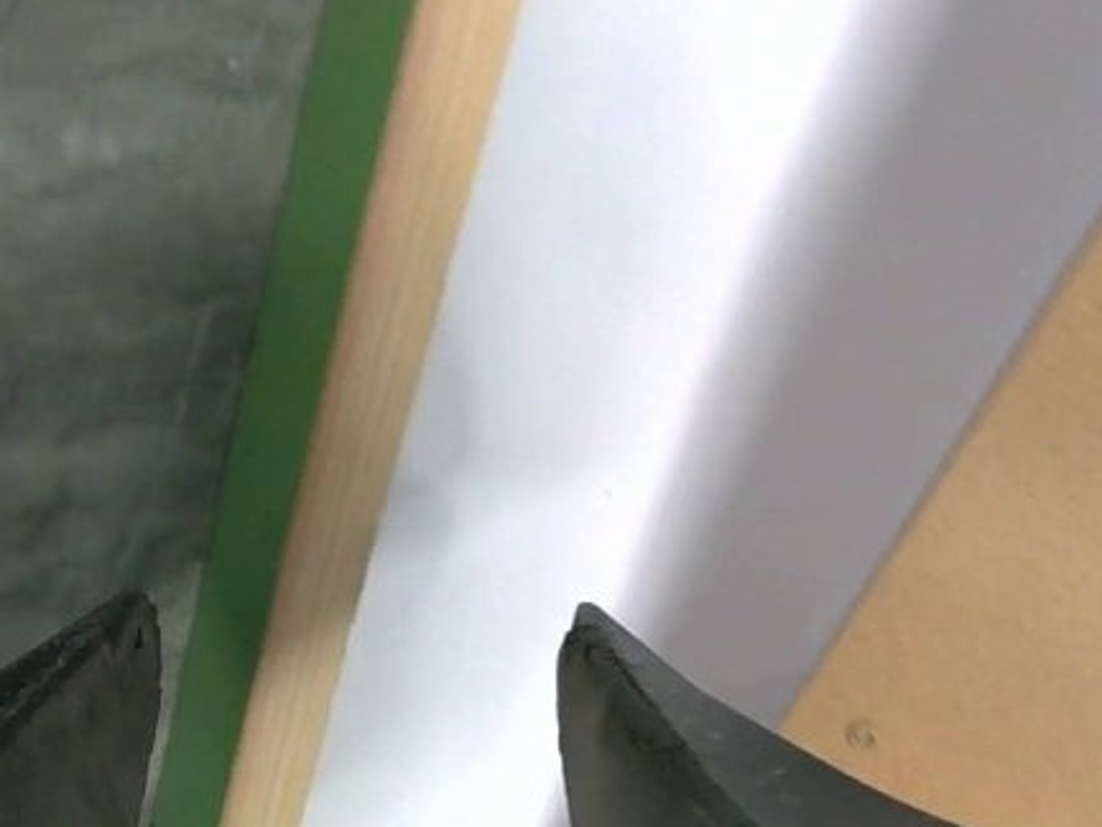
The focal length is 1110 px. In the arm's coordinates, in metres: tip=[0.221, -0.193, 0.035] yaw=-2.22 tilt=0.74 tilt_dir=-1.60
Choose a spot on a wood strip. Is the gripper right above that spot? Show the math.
Wood strip: pixel (343, 521)
Where the gripper would land: (324, 592)
Error right in the image ≈ 0.003 m
Error up in the image ≈ 0.011 m
Image right, in the arm's axes = (cos(yaw), sin(yaw)) = (cos(-2.22), sin(-2.22)) = (-0.605, -0.797)
Image up, in the arm's axes = (-sin(yaw), cos(yaw)) = (0.797, -0.605)
Move = error right × image right + error up × image up = 0.003 × (-0.605, -0.797) + 0.011 × (0.797, -0.605) = (0.007, -0.009) m
Target = tip + move = (0.221, -0.193) + (0.007, -0.009) = (0.228, -0.202) m
Length of the move = √(0.007² + (-0.009)²) = 0.011 m
Lined up (within 0.02 m)? 0.011 < 0.02, so yes
